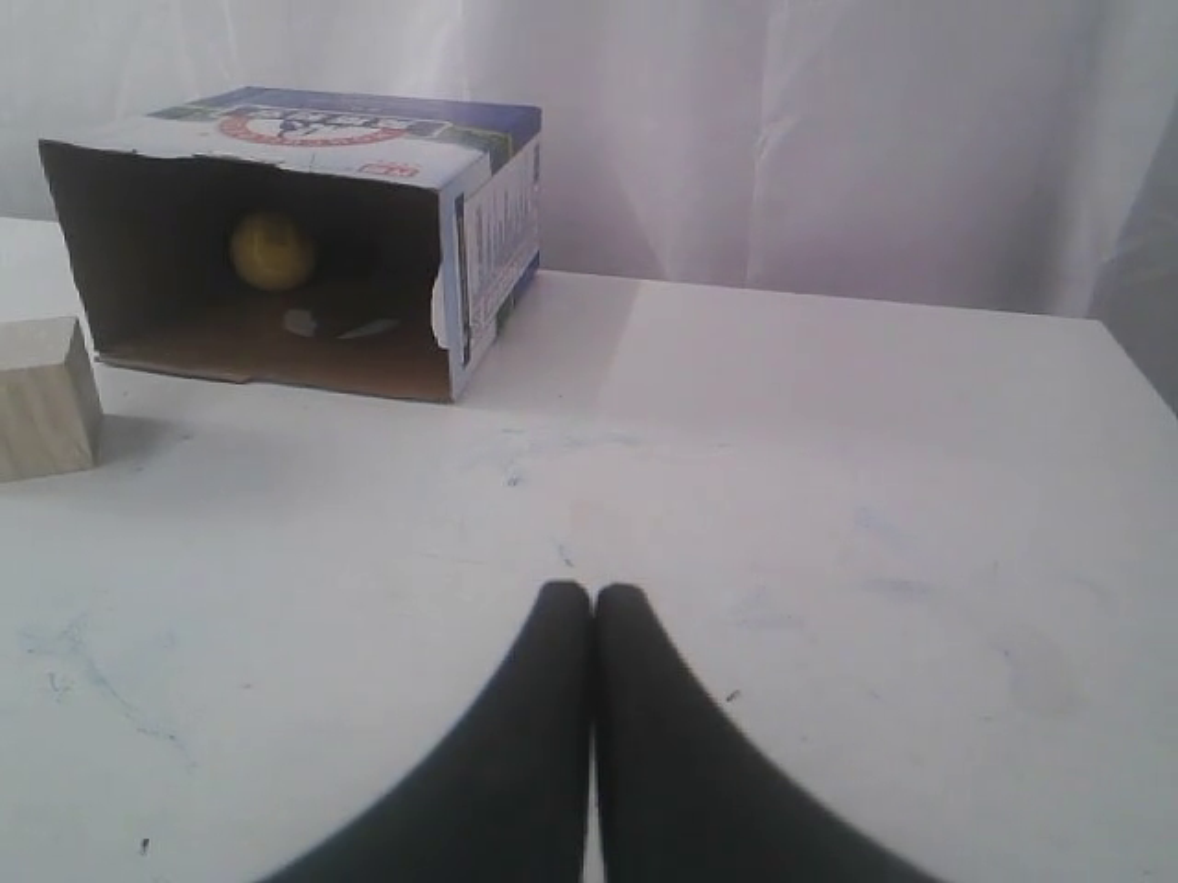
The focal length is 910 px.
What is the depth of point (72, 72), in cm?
82.7
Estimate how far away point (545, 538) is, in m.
0.44
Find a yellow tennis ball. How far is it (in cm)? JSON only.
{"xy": [269, 251], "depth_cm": 66.4}
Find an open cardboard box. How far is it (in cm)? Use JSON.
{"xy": [483, 229], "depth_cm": 55.9}
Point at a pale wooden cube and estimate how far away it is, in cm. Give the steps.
Position in the image: (46, 394)
Edge pixels: (51, 319), (51, 475)
Span in the image = 475 - 319 = 156 px
True span: about 8.4 cm
Depth = focal length * true span / span in the image = 910 * 8.4 / 156 = 49.0 cm
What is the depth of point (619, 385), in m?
0.57
